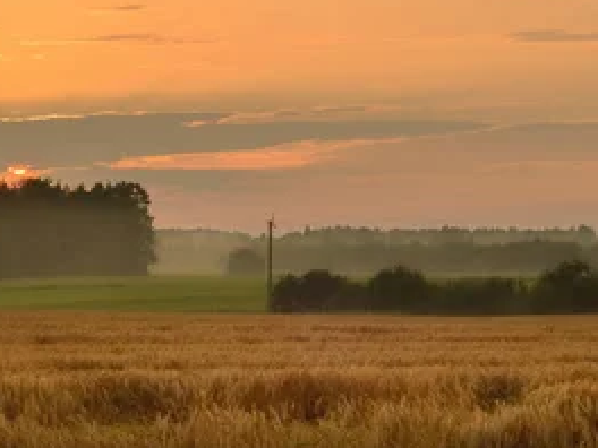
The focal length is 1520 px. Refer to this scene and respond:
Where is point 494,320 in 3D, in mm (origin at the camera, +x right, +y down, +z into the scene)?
(8866, 4357, 68808)

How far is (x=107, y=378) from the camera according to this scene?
16.2m

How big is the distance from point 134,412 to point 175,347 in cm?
1842

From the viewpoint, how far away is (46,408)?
576 inches

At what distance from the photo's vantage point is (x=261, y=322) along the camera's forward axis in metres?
59.7

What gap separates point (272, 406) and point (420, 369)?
5.81 meters

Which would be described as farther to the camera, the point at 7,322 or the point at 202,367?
the point at 7,322

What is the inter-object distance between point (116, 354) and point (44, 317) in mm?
32999

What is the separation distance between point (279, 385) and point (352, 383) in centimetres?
75

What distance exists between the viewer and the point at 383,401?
1477 centimetres

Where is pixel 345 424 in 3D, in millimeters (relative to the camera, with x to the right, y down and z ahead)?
(387, 1668, 12700)

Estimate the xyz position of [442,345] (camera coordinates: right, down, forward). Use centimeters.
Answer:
(335, 282, 3544)

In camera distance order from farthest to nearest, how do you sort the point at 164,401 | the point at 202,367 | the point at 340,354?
1. the point at 340,354
2. the point at 202,367
3. the point at 164,401

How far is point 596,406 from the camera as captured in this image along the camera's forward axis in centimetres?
1239

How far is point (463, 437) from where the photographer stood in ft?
36.2

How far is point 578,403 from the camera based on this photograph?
1228cm

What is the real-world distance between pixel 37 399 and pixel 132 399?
4.14 feet

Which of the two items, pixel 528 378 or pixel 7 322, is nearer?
pixel 528 378

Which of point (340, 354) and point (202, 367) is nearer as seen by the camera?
point (202, 367)

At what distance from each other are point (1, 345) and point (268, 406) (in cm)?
2188

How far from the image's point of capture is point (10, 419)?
14.1 m

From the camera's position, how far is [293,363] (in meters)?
24.0

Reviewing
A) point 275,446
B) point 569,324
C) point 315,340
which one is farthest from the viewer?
point 569,324
